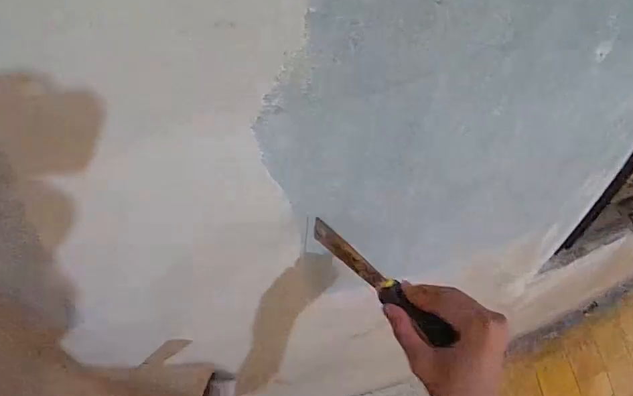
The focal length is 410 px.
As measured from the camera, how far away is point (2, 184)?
0.819 feet

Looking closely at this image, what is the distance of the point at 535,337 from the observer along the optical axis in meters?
1.611

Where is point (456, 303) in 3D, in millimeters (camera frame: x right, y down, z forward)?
(115, 82, 312)

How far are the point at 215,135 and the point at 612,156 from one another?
579 mm

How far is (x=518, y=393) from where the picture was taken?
146.7 centimetres

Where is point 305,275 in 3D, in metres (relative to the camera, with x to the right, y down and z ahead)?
(-0.012, 0.095, 0.503)

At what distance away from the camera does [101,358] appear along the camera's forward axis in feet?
1.701

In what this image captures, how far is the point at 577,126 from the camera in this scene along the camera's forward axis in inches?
16.51

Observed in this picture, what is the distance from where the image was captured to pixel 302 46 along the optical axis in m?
0.247

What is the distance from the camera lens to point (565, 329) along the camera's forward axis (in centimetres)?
160.2

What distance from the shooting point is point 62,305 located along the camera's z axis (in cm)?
41.4

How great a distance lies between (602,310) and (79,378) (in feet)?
6.972

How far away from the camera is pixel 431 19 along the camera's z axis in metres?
0.258

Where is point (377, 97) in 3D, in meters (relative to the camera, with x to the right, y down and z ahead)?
(0.047, -0.075, 0.301)
